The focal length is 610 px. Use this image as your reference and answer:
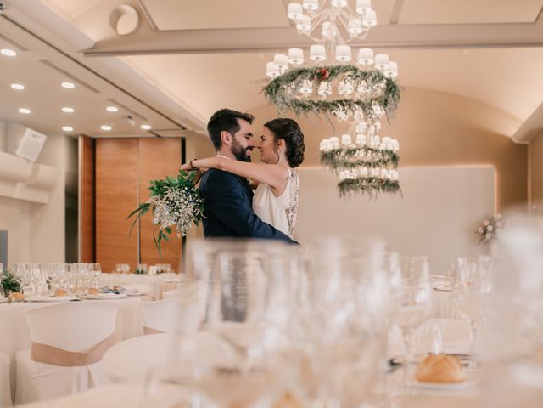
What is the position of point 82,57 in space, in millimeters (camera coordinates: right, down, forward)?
(-2237, -1734, 7254)

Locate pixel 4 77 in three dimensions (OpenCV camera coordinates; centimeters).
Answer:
(-359, -170, 824)

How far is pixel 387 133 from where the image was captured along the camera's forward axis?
12.1 m

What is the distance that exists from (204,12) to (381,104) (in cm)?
305

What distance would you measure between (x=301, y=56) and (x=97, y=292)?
268 cm

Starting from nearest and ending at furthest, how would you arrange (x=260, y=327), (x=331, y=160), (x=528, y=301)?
(x=260, y=327), (x=528, y=301), (x=331, y=160)

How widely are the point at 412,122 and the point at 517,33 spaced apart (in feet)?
16.5

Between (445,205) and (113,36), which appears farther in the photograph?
(445,205)

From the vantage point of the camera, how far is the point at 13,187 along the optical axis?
10.4m

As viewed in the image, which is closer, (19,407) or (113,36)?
(19,407)

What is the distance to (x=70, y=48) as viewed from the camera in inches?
275

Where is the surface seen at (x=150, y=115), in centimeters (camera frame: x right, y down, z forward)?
(-205, -150, 1037)

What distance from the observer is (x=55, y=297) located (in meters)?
4.76

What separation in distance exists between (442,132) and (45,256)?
816 cm

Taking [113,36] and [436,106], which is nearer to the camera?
[113,36]

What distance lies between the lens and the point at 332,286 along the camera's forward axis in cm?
82

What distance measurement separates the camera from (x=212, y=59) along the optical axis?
9555 millimetres

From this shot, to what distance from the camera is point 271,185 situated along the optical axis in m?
2.91

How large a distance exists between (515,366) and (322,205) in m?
11.9

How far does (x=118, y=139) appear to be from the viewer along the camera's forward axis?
12.4 meters

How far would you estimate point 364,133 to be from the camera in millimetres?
8812

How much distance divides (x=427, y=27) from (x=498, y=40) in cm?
84

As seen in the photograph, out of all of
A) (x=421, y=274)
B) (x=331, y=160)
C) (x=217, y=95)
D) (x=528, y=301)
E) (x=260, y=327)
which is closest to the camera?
(x=260, y=327)
